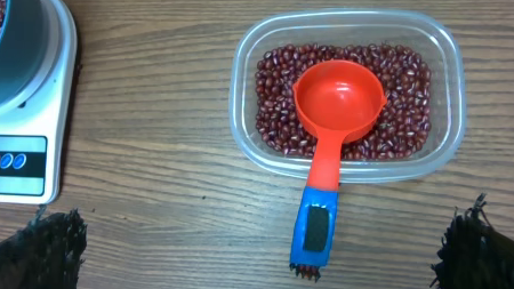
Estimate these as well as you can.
Operator: Along the direction of approach, how far does the orange scoop lie ahead of the tips? No need to be exact.
Robot: about 8 inches
Operator: Operator question: is the orange scoop on the right of the gripper? (yes/no)
Robot: yes
